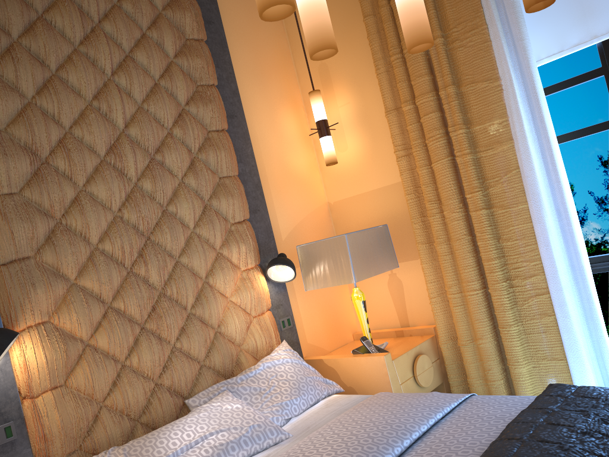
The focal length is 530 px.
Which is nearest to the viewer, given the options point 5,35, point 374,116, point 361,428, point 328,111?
point 361,428

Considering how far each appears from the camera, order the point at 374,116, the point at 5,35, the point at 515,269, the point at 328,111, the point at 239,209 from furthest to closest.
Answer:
the point at 328,111, the point at 374,116, the point at 239,209, the point at 515,269, the point at 5,35

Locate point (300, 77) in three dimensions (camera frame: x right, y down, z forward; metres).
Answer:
(-0.03, -1.25, 4.05)

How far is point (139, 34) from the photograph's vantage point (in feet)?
9.79

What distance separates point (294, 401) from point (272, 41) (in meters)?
2.61

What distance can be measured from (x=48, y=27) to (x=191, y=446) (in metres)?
2.11

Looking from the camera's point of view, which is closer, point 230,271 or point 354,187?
point 230,271

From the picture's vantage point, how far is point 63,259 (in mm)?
2427

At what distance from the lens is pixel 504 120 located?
295 cm

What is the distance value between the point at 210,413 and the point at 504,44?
2.49 m

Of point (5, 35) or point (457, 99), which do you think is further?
point (457, 99)

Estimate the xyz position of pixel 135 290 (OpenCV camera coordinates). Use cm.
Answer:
(-85, 26, 266)

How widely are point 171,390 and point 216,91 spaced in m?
1.81

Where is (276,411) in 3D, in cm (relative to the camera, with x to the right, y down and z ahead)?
(-15, 88, 271)

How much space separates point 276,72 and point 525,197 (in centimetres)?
200

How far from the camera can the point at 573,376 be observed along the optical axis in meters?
2.89

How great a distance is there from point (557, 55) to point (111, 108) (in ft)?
8.29

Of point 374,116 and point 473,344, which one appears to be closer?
point 473,344

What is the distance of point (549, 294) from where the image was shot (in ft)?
9.65

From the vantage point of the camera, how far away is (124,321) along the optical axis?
2.59 metres

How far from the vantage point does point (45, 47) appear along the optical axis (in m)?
2.55

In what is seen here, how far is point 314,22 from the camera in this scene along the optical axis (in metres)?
1.52

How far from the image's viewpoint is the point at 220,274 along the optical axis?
3.06 metres
